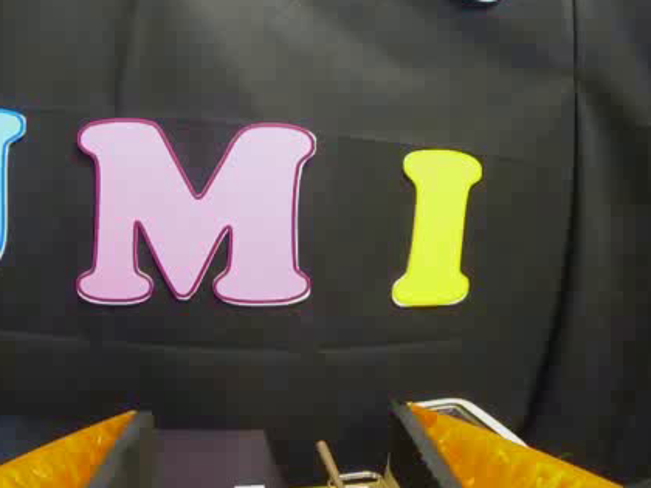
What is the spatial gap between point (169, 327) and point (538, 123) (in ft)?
2.49

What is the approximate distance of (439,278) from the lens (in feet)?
2.73

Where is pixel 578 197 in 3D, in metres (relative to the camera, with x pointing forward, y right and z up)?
(0.915, 0.503, 0.094)

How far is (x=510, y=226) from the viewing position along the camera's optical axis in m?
0.87

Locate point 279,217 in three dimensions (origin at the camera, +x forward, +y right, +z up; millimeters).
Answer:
(738, -66, 44)

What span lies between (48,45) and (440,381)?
0.90m

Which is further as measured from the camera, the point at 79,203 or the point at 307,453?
the point at 307,453

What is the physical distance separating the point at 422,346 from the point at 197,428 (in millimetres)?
397

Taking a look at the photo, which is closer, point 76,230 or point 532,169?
point 76,230

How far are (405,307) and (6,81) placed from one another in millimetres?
739

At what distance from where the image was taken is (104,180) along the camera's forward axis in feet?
2.15

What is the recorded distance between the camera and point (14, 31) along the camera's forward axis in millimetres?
588

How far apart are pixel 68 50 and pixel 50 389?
0.59 m

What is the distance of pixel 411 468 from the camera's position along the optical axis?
0.420ft

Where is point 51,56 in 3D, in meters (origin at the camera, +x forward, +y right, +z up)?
(0.613, -0.395, 0.308)

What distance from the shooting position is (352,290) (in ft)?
2.58

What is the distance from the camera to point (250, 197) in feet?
2.37

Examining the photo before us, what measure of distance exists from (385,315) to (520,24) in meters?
0.67

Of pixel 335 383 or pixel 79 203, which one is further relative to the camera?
pixel 335 383

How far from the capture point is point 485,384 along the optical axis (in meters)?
0.89

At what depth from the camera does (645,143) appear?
2.683 feet
